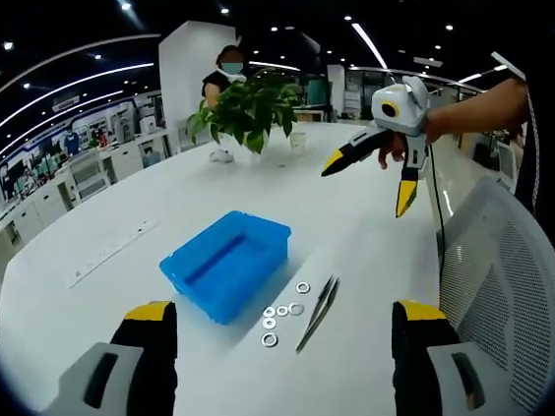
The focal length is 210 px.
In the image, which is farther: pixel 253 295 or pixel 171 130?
pixel 171 130

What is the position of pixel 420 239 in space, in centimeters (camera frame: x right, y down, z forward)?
(27.3, 5.9, 32.6)

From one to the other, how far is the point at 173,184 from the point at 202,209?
0.841ft

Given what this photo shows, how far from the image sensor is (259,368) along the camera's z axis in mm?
174

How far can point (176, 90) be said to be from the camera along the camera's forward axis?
3.004 m

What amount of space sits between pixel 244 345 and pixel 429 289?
26.8 centimetres

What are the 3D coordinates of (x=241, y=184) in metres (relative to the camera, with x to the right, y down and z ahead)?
(-0.104, -0.069, 0.595)

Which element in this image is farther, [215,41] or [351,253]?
[215,41]

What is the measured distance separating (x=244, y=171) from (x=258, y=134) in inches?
5.43

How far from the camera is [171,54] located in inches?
105.29

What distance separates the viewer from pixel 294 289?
270 mm

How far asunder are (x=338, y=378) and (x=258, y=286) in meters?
0.160

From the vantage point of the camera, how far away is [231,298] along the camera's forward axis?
0.217 meters

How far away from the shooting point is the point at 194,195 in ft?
1.841

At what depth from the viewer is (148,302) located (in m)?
0.248

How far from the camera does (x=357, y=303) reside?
0.781ft

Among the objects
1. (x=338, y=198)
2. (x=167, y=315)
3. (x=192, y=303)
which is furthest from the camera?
(x=338, y=198)

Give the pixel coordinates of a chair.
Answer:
(516,300)
